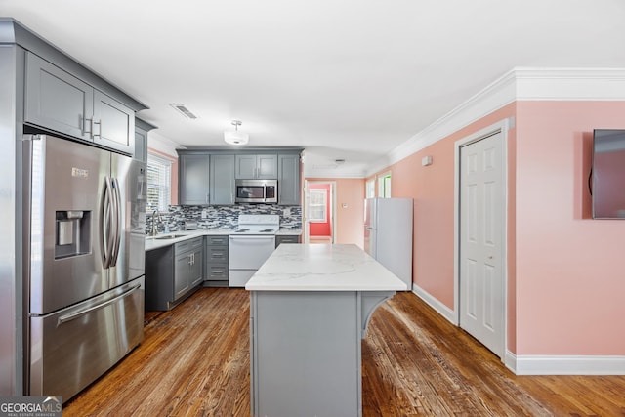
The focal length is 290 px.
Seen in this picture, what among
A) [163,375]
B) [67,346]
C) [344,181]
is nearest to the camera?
[67,346]

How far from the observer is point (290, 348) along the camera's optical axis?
66.6 inches

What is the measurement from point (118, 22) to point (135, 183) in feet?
4.11

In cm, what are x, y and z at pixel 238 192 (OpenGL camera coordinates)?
(-129, 27, -504)

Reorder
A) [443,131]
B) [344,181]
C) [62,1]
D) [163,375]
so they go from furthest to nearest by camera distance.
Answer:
[344,181], [443,131], [163,375], [62,1]

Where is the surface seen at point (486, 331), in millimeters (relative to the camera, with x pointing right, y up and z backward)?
(1608, -1135, -2652)

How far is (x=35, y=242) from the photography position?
1669 mm

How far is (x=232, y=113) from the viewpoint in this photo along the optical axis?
3.25 m

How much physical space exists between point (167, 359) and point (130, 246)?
101 cm

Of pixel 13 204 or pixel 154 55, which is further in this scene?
pixel 154 55

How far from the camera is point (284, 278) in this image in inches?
68.1

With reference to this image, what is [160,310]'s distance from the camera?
11.9 feet

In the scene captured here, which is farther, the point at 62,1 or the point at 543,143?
the point at 543,143

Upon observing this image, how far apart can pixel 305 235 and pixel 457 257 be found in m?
3.76

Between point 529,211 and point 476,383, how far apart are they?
4.49 ft

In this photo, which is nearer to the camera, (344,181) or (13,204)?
(13,204)

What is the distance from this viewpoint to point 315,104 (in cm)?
299

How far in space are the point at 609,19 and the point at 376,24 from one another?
130 centimetres

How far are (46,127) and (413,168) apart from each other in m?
4.19

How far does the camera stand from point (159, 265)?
3.68m

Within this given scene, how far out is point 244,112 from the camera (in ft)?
10.6

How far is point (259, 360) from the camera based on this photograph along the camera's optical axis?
169 centimetres

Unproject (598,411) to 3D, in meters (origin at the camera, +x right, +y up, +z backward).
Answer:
(1.81, -1.28, -1.82)
